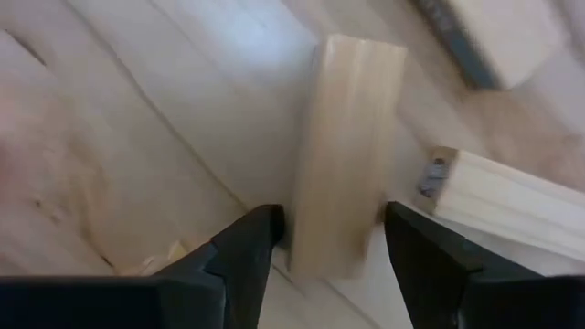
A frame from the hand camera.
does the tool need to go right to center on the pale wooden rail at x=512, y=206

Yes

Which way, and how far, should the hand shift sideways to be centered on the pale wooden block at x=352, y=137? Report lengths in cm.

Right by 0.6 centimetres

